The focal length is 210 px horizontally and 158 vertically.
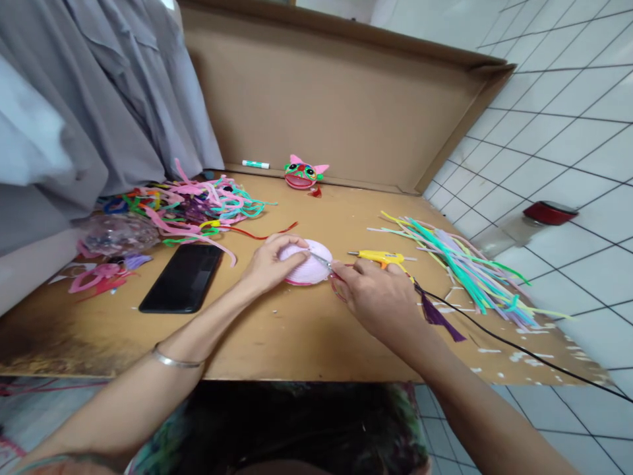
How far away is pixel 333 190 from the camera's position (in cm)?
74.3

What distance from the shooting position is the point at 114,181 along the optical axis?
300 mm

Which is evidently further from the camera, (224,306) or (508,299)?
(508,299)

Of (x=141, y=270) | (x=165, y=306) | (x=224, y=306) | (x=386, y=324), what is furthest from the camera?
(x=141, y=270)

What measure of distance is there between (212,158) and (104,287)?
0.48m

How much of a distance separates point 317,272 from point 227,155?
693mm

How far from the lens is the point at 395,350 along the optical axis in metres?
0.20

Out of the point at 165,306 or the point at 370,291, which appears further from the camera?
the point at 165,306

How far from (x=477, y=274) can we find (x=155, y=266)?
0.65 metres

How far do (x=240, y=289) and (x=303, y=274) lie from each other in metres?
0.10

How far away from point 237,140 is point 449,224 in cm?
83.0

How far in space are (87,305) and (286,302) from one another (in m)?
0.29

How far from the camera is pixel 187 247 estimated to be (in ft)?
1.26

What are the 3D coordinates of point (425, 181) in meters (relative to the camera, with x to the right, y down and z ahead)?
(0.436, -0.299, 0.869)

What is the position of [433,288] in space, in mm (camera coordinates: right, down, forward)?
(237, 139, 439)

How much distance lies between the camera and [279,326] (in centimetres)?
30.9

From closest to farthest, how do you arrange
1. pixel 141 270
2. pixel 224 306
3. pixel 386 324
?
pixel 386 324, pixel 224 306, pixel 141 270

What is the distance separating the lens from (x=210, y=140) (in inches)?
20.97

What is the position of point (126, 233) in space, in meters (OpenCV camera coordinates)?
(-0.306, -0.008, 0.313)

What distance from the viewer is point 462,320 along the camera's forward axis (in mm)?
387

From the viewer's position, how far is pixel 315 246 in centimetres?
32.8

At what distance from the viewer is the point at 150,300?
0.951 ft
